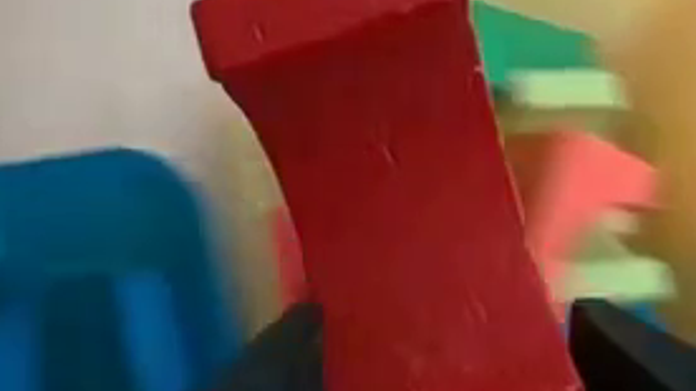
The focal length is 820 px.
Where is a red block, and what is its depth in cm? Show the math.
Location: (402, 213)
Endpoints: (300, 254), (518, 192)
Span in pixels = √((518 - 300)² + (254 - 192)²) = 227 px
Real span ≈ 2.6 cm
Depth = focal length · real span / span in pixels = 820 · 2.6 / 227 = 9.4 cm
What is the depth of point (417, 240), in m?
0.09
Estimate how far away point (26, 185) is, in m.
0.17
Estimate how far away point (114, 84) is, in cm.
24.5
